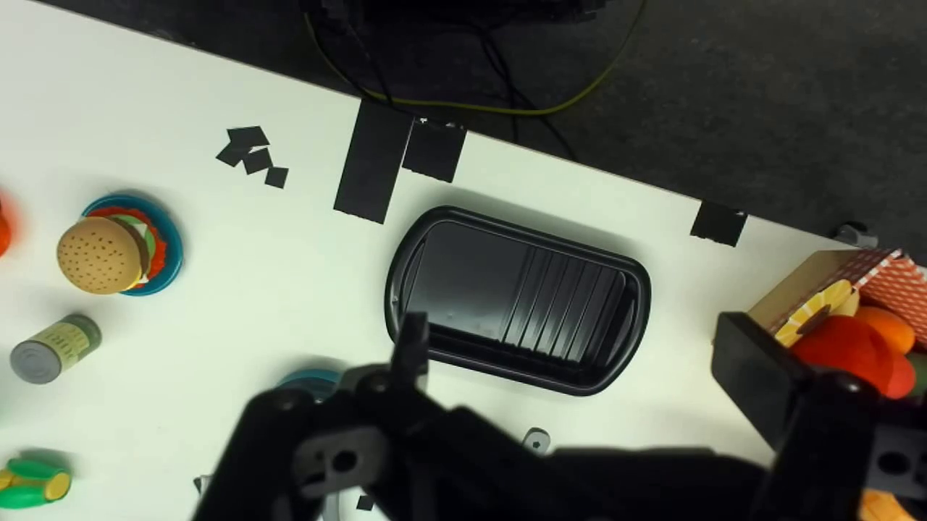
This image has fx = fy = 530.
With pixel x increasing to the right, is the toy hamburger at x=98, y=255's x-coordinate minus the image centre's x positive or negative? Answer: Negative
Drag the tin can at x=61, y=343 horizontally toward the nearest side edge of the frame. Which of its sides is at the back, left or right? Answer: Right
Reading the photo row by row from the bottom, which of the tin can at x=61, y=343 or the toy hamburger at x=98, y=255 would you reach first? Answer: The tin can
